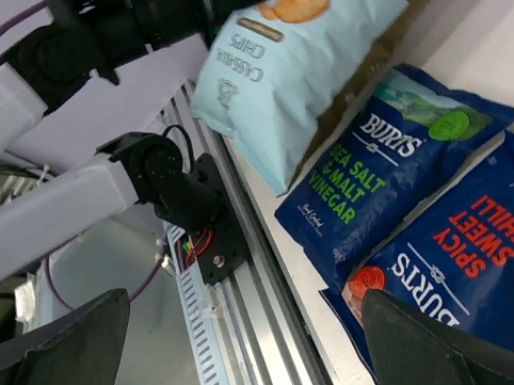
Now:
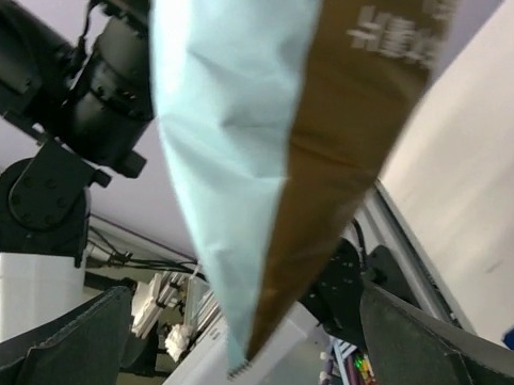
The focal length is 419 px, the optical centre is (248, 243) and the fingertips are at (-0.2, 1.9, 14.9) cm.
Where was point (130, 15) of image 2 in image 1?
out of view
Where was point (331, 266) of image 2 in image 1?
[158, 158]
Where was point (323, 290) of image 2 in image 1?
[152, 177]
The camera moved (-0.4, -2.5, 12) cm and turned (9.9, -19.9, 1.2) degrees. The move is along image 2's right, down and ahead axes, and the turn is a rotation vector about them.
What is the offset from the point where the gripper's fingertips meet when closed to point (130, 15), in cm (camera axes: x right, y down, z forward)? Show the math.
Match in image 1: out of view, so can't triangulate
Estimated depth ≈ 22.5 cm
Right of the camera ≈ -6.4 cm
Down from the camera ≈ -12.4 cm
From the fingertips = (right, down, depth) − fingertips = (-6.4, -12.4, 22.5) − (-0.2, 1.9, 14.9) = (-6.2, -14.3, 7.6) cm
If I closed now, would that point be between the fingertips? no
